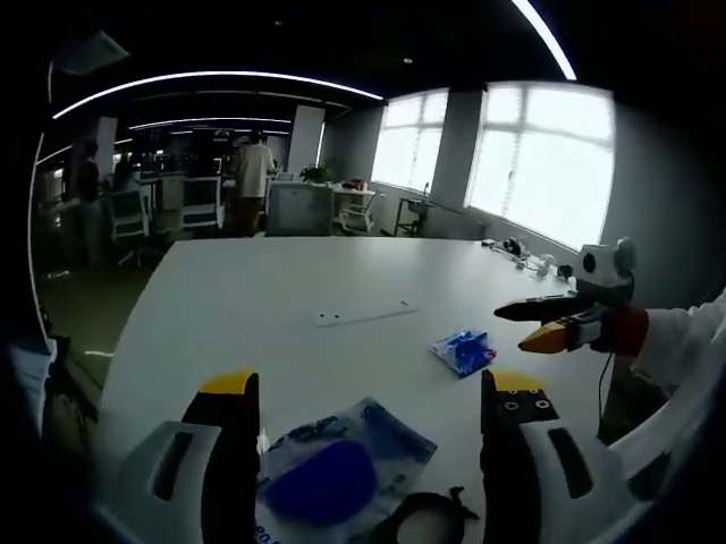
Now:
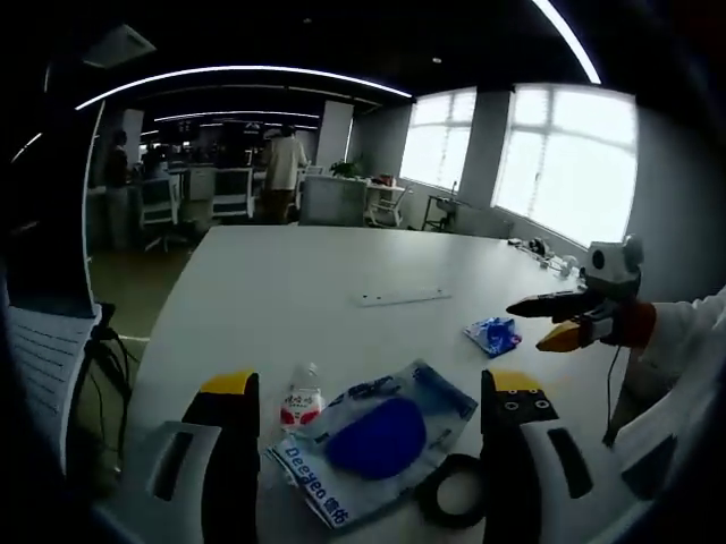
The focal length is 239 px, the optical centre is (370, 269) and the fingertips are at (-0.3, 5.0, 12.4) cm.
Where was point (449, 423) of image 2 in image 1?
[404, 468]
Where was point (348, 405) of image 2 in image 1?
[289, 449]
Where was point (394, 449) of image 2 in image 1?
[340, 496]
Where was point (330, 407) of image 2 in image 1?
[270, 451]
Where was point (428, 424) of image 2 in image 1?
[379, 469]
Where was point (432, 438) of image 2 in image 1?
[384, 483]
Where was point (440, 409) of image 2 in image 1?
[393, 453]
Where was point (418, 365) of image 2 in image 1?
[367, 404]
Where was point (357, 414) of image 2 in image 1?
[299, 458]
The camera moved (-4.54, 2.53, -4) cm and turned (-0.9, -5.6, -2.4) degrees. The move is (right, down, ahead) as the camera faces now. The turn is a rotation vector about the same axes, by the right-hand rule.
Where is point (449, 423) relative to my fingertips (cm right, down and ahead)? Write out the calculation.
In image 1: (404, 468)
Lens distortion: too large to triangulate
Estimated depth ≈ 21.6 cm
Right of the camera ≈ 8.9 cm
Down from the camera ≈ 17.1 cm
From the fingertips = (right, down, depth) - fingertips = (8.9, 17.1, 21.6) - (-0.3, 5.0, 12.4) = (9.2, 12.1, 9.2) cm
Would the fingertips close on that exact spot? no
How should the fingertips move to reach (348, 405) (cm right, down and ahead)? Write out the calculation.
In image 1: (289, 449)
Lens distortion: too large to triangulate
Estimated depth ≈ 22.5 cm
Right of the camera ≈ -2.3 cm
Down from the camera ≈ 14.4 cm
From the fingertips = (right, down, depth) - fingertips = (-2.3, 14.4, 22.5) - (-0.3, 5.0, 12.4) = (-2.0, 9.4, 10.1) cm
Would the fingertips close on that exact spot? no
